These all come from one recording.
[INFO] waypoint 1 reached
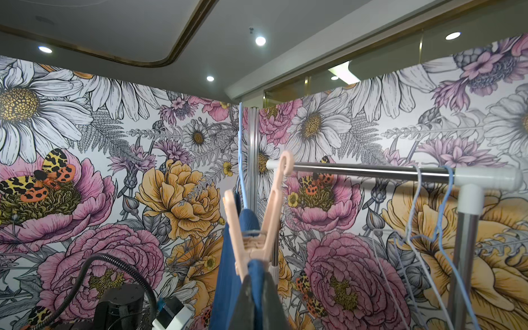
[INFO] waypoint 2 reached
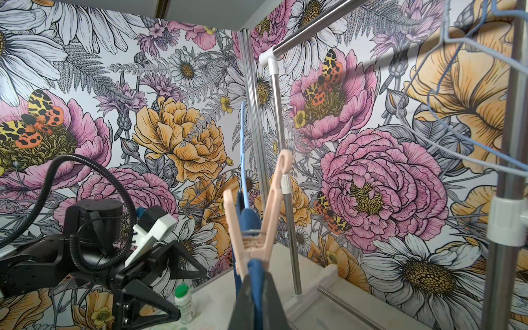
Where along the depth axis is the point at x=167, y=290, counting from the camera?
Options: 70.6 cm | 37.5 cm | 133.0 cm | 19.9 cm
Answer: 70.6 cm
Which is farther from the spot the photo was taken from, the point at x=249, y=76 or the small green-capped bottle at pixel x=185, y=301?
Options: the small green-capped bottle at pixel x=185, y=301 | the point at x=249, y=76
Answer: the point at x=249, y=76
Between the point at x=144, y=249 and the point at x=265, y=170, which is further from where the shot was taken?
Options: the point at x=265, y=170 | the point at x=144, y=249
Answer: the point at x=265, y=170
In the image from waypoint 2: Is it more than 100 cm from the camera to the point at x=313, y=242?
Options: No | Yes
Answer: No
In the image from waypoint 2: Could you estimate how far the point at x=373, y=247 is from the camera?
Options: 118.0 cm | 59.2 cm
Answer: 59.2 cm
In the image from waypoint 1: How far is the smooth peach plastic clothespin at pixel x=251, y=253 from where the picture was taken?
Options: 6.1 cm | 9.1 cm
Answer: 9.1 cm
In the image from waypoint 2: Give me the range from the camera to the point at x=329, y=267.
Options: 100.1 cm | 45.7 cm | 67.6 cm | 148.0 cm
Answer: 67.6 cm
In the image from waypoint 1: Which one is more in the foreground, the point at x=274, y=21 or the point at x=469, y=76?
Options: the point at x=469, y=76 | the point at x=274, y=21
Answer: the point at x=469, y=76
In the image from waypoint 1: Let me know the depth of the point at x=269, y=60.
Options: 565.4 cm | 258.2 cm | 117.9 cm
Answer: 258.2 cm
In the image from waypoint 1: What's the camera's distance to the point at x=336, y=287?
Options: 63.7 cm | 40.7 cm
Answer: 63.7 cm
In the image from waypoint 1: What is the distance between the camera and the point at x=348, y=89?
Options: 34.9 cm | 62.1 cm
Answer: 62.1 cm
